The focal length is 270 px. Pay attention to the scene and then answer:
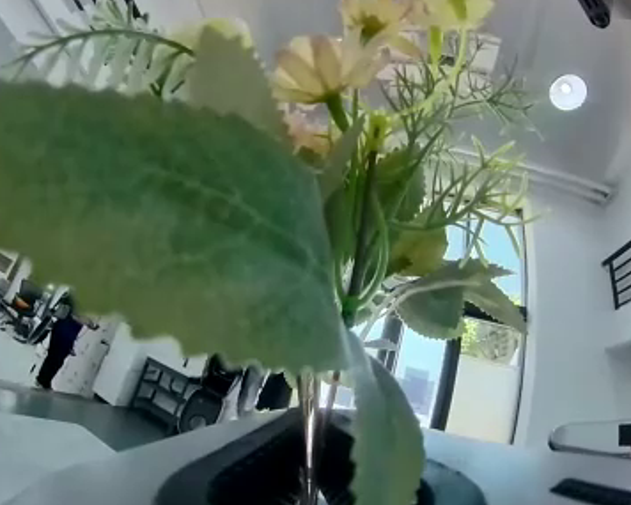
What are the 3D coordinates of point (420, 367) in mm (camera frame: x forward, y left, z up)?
(3125, -1370, -1470)

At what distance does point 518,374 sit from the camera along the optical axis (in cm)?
283.5

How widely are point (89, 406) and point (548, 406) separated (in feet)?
18.33

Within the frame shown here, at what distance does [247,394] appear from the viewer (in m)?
2.70

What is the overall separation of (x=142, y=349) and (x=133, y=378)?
1.261 ft

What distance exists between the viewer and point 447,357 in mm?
3116

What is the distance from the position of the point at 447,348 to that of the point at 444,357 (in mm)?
129

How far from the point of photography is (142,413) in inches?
106.43

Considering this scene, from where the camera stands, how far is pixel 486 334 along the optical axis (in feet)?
10.48

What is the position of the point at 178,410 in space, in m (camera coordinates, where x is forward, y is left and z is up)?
(2.725, 1.694, -1.904)

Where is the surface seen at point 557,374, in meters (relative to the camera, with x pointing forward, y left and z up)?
(2.545, -3.152, -1.505)

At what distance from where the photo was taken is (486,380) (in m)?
2.90

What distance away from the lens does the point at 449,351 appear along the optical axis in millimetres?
3145

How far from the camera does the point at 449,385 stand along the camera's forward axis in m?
2.93

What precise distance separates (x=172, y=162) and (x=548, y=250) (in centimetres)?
488.5

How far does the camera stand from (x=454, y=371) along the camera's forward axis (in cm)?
300.6
